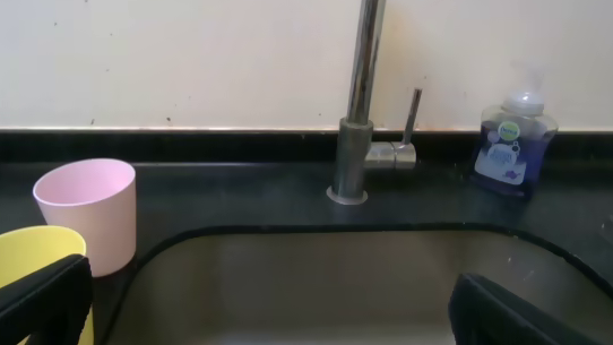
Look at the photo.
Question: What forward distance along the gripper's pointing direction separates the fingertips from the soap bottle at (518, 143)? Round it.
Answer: 32 cm.

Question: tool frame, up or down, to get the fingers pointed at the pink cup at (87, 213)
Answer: Down.

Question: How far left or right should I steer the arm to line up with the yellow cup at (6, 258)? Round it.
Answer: Left: 18 cm.

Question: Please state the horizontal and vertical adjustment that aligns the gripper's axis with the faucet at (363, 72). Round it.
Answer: Right: 9 cm; down: 3 cm.

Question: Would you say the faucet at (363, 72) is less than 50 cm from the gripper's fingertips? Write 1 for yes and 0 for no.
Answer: 1

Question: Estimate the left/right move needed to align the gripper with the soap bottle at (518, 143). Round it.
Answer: Right: 28 cm.

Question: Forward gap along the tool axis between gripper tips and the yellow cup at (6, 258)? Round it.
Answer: 10 cm.

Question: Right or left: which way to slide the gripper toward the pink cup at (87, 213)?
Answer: Left.

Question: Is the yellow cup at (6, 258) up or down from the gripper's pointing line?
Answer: Down.

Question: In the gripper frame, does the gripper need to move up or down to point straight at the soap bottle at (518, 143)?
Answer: Down.

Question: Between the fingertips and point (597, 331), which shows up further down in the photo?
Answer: Point (597, 331).

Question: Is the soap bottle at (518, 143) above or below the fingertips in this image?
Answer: Above.

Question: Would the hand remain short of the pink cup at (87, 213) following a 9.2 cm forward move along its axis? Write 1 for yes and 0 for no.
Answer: 1

